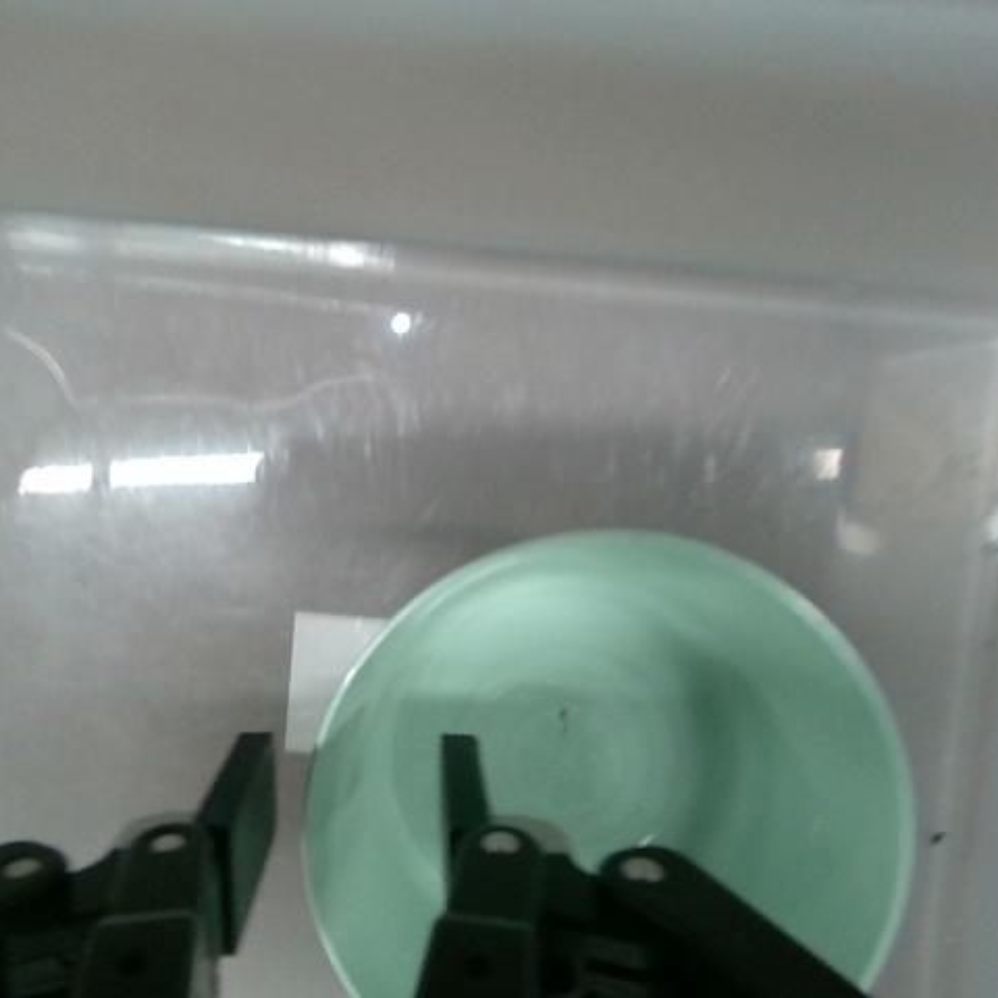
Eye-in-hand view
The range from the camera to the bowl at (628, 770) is 21 cm.
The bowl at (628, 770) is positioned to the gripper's right.
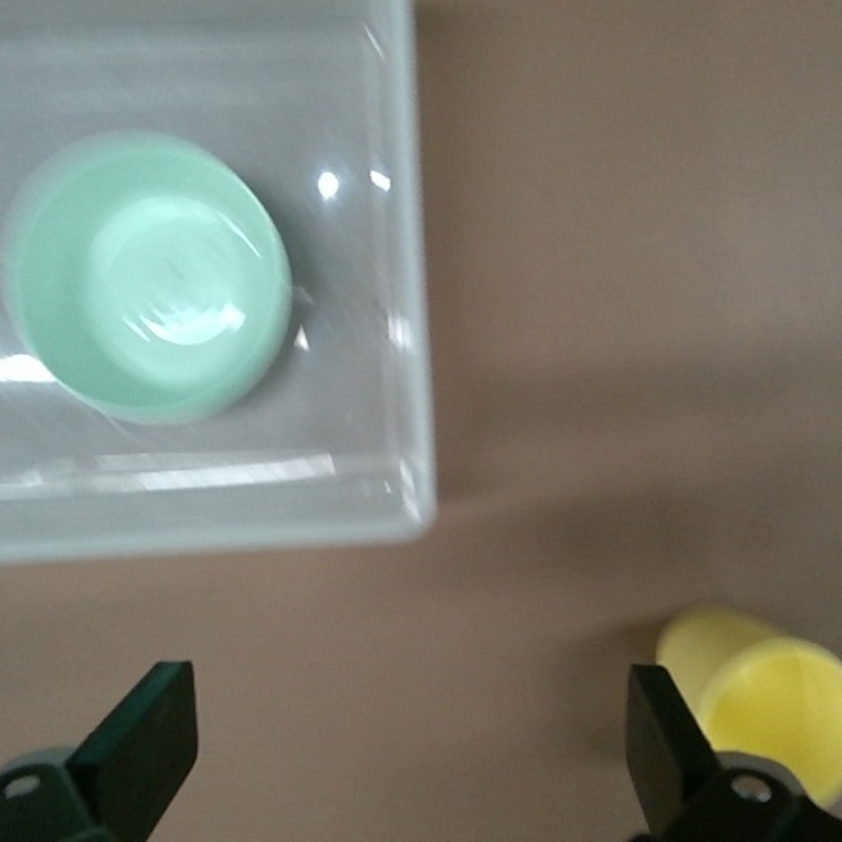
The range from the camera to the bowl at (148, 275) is 36 cm.
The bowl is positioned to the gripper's left.
